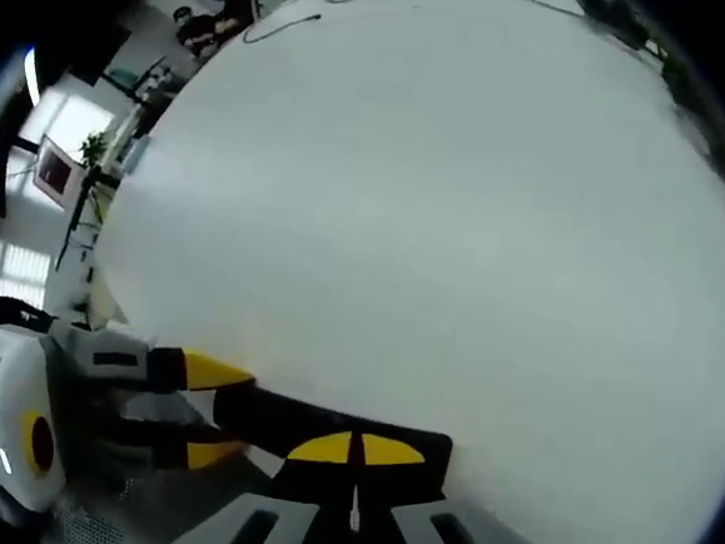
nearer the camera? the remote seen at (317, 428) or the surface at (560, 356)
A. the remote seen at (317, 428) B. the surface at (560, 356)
B

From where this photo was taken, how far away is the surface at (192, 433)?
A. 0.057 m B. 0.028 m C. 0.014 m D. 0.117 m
D

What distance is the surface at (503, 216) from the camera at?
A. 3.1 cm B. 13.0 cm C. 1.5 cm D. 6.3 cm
B

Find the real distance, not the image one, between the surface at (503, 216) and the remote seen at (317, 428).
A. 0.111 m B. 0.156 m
B

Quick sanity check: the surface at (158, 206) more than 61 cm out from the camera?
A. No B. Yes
A

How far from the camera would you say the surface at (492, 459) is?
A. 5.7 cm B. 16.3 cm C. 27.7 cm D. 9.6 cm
D

